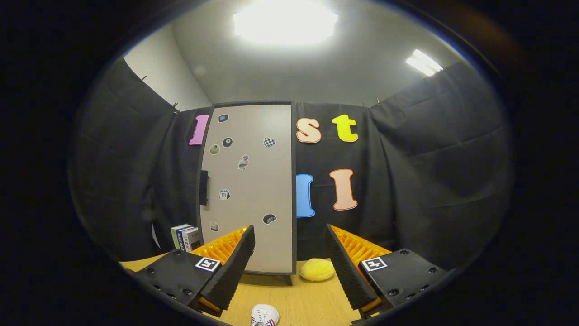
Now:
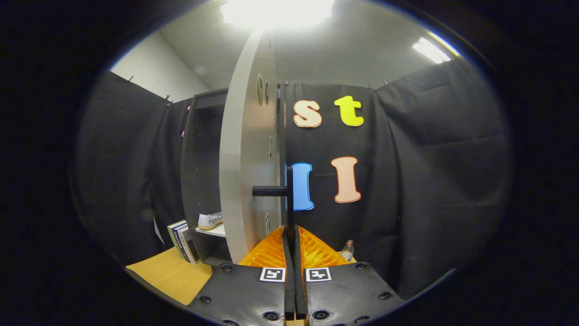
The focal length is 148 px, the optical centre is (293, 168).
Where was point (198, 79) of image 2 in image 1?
[202, 92]
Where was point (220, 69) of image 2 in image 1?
[223, 82]
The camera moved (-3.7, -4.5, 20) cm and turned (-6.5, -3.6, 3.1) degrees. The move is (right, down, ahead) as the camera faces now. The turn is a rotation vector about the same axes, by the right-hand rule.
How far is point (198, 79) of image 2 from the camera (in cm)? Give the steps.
In image 1: (202, 92)
Lens distortion: too large to triangulate
Depth by eye ≈ 176.2 cm
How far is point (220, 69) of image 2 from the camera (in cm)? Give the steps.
In image 1: (223, 82)
Lens distortion: too large to triangulate
Depth by eye ≈ 167.1 cm
